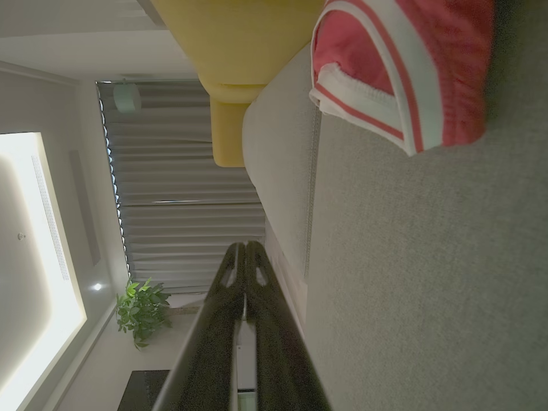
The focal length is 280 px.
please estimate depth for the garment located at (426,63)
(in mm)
Approx. 137 mm.
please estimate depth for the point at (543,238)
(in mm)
Approx. 119 mm.
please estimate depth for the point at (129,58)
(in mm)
Approx. 2168 mm.
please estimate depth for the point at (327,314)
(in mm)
Approx. 340 mm.
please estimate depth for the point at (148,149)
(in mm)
Approx. 3491 mm.
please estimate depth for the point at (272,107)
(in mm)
Approx. 883 mm.
